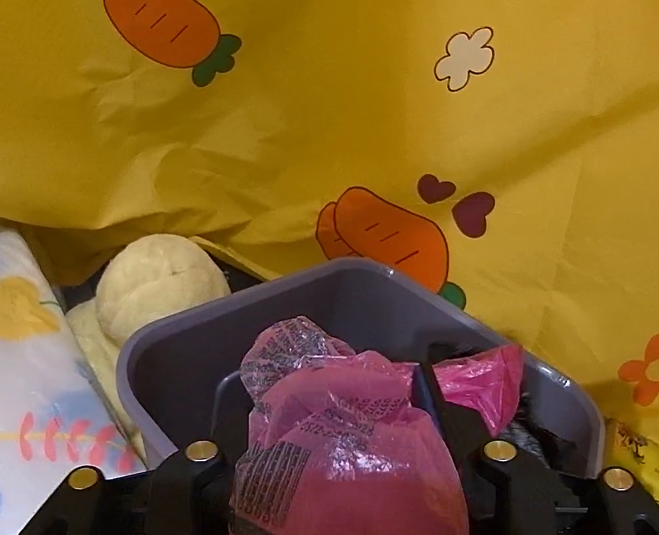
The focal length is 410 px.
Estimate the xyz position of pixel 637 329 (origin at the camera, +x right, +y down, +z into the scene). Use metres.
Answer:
(0.285, 0.057, 0.294)

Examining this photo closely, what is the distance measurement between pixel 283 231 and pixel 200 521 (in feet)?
1.466

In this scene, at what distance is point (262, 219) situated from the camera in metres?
0.516

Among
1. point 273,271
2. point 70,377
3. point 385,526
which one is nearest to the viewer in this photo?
point 385,526

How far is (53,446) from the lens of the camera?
0.171m

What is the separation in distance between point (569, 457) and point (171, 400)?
25.4 cm

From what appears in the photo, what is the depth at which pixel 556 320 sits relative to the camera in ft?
1.154

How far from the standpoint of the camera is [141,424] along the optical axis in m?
0.139

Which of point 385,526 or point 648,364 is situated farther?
point 648,364

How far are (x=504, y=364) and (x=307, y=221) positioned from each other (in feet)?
1.178

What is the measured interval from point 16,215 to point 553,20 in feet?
1.691

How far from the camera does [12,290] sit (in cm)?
24.3

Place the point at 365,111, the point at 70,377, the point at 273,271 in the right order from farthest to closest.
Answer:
the point at 273,271
the point at 365,111
the point at 70,377

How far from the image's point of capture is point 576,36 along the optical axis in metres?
0.254

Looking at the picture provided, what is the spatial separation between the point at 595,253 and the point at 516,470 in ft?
1.056

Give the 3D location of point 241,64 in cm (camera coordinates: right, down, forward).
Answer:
(-10.1, -22.8, 40.7)

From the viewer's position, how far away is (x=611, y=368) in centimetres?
31.8

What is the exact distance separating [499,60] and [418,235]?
0.655ft

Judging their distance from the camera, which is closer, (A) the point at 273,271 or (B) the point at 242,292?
(B) the point at 242,292

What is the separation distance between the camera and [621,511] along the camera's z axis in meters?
0.050

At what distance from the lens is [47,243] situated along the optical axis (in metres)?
0.376

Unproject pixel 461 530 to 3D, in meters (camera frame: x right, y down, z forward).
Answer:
(0.024, 0.049, 0.060)

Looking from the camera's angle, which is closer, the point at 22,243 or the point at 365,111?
the point at 22,243
